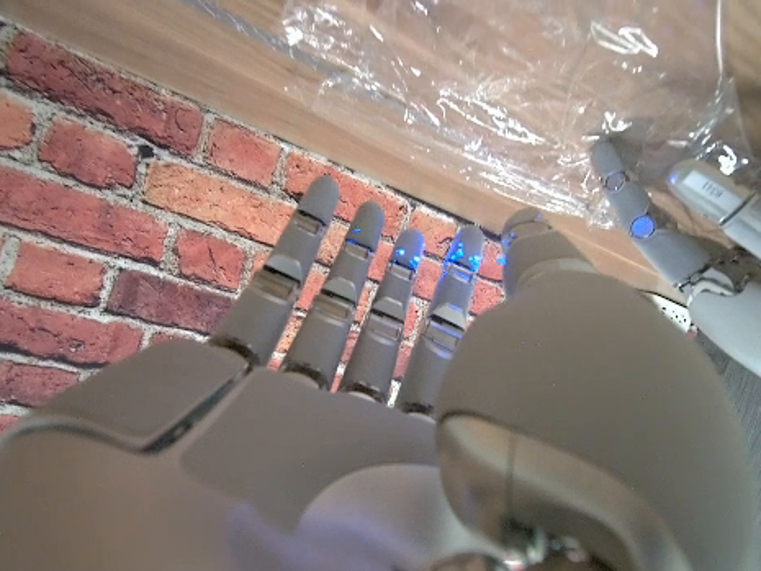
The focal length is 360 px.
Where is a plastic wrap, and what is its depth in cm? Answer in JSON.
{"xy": [503, 79], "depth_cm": 20.6}
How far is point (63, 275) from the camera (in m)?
0.436
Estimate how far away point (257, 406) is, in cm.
6.6
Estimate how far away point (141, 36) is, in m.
0.316
